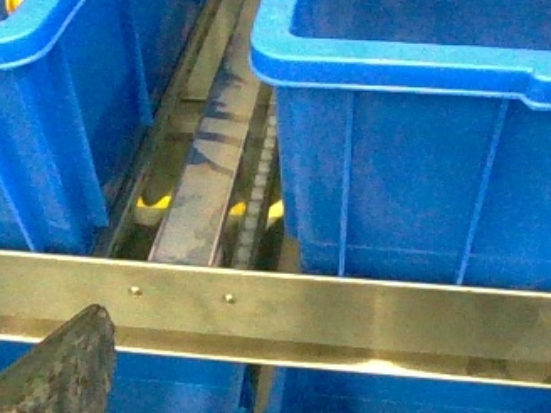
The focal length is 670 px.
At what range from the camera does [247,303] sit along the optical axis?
36.4cm

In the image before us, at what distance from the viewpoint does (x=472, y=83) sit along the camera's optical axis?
0.265 meters

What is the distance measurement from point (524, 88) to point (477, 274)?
0.454 feet

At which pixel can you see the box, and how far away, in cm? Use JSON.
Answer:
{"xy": [540, 73], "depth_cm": 25.5}

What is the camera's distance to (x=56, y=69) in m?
0.337

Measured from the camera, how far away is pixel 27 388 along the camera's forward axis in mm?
80

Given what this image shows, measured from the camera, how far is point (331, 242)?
0.368 m

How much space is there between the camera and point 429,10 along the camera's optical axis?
0.643 metres

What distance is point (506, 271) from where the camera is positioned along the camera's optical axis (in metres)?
0.363

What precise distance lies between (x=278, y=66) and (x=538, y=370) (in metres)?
0.228

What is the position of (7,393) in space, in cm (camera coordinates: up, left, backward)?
(-2.1, 3.1, -7.9)

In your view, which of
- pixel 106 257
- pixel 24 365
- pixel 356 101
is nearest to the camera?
pixel 24 365

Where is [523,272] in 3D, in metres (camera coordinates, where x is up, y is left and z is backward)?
(-0.036, -0.136, -0.362)

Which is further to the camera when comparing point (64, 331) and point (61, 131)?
point (61, 131)

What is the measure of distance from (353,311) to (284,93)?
0.420ft

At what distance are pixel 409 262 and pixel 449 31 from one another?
12.82 inches

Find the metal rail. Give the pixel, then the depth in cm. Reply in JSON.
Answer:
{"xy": [321, 308], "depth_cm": 35.8}

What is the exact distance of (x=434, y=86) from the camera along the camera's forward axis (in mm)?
270

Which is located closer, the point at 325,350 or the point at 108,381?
the point at 108,381
